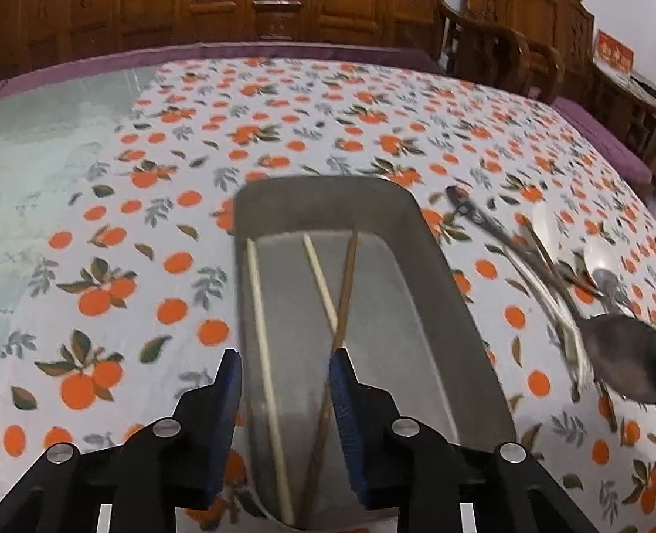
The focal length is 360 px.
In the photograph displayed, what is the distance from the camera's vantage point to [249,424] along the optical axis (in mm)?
178

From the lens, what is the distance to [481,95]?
59.7 centimetres

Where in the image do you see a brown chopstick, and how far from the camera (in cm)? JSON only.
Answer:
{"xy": [347, 281], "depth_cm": 25.2}

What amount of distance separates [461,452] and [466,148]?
0.42m

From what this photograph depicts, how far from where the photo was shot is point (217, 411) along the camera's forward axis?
8.6 cm

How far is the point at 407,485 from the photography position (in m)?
0.07

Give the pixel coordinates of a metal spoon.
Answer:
(622, 358)

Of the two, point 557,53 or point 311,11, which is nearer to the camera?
point 557,53

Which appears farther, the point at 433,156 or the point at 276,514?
the point at 433,156

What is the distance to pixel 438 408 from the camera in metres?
0.20

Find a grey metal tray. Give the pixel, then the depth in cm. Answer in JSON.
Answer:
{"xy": [323, 193], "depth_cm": 25.4}

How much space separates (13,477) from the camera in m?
0.12

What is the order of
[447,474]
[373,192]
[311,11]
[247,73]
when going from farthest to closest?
[311,11]
[247,73]
[373,192]
[447,474]

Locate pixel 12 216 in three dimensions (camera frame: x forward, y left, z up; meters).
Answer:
(0.260, 0.318, 0.054)

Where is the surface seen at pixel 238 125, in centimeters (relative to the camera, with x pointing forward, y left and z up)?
(38.7, 10.0, 16.4)

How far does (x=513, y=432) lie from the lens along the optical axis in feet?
0.47

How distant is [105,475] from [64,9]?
5.074 feet

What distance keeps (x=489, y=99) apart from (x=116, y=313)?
69.3 cm

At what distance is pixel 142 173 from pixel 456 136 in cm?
38.7

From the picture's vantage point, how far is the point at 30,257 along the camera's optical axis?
9.03 inches
